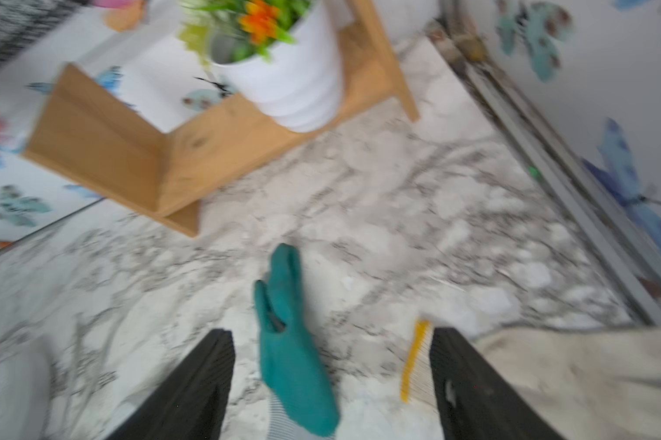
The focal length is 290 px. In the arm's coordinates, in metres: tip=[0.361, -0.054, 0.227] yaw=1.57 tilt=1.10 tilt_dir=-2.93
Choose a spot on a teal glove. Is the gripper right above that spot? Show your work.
Teal glove: pixel (294, 375)
Spot straight below the gripper: (418, 378)
Offset right in the image ≈ -0.110 m
Offset up in the image ≈ 0.002 m
Image right, in the arm's axes = (cos(yaw), sin(yaw)) = (cos(1.57), sin(1.57)) = (0.001, 1.000)
Image up, in the arm's axes = (-sin(yaw), cos(yaw)) = (-1.000, 0.001)
Move = offset right × image right + offset up × image up = -0.110 × (0.001, 1.000) + 0.002 × (-1.000, 0.001) = (-0.002, -0.110) m
Goal = tip + move = (0.361, -0.054) + (-0.002, -0.110) = (0.359, -0.164) m
Length of the move = √((-0.002)² + (-0.110)²) = 0.110 m
Lined up (within 0.02 m)? 0.110 ≥ 0.02, so no
